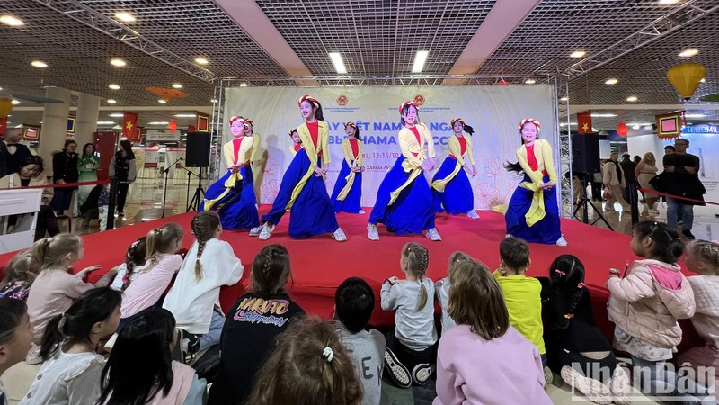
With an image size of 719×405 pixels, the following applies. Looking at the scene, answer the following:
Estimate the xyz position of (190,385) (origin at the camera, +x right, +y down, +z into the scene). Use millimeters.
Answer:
(-540, 583, 1027)

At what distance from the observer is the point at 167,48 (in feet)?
17.1

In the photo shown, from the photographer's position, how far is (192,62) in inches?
227

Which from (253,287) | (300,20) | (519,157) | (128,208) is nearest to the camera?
(253,287)

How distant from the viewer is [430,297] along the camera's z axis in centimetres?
182

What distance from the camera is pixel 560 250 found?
10.7 feet

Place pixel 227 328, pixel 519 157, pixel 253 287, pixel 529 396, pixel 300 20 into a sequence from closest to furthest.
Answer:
pixel 529 396
pixel 227 328
pixel 253 287
pixel 519 157
pixel 300 20

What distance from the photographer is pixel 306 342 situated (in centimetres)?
80

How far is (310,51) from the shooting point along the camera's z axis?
538 cm

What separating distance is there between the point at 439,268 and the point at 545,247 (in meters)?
1.54

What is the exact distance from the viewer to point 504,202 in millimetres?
5898

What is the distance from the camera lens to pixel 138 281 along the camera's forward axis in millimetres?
1939

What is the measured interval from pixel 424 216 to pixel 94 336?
311cm

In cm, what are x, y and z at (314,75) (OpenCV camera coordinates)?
(-92, -257, 652)

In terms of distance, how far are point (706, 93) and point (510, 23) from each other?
748cm

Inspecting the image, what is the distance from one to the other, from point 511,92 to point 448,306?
563 centimetres

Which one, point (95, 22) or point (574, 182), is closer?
point (95, 22)

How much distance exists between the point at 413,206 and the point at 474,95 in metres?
3.27

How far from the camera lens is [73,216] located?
6480 millimetres

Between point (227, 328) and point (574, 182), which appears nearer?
point (227, 328)

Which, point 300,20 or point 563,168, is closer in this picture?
point 300,20

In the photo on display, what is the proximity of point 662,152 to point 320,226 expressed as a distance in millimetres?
13678

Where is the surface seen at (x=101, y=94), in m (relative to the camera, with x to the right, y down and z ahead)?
(-7.32, -3.07, 9.12)
